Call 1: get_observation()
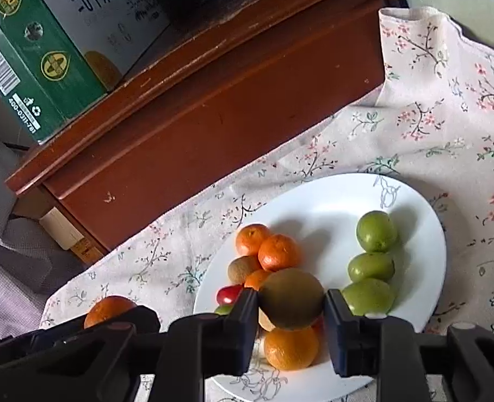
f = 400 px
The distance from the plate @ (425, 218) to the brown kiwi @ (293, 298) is 0.173 m.
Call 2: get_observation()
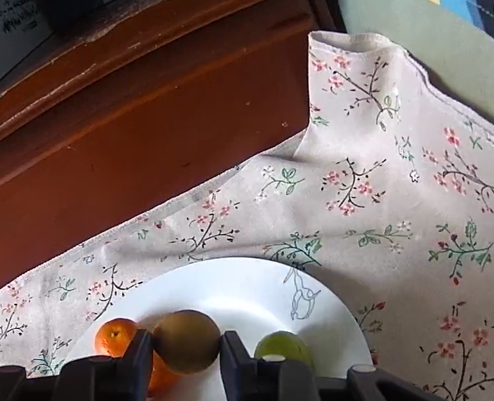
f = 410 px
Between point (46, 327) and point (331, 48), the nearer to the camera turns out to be point (331, 48).
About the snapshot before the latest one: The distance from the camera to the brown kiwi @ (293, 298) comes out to 0.135 m.
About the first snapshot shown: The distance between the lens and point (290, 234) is 0.349 m.
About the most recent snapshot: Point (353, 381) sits 0.085 m from the camera.
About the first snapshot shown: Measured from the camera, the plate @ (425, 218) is 0.268 m away.
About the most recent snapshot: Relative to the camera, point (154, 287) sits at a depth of 0.282 m.
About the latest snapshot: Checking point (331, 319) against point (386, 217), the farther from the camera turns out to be point (386, 217).
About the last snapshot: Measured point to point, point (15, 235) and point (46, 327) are 0.091 m apart.
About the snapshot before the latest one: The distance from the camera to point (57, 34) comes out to 0.340 m.
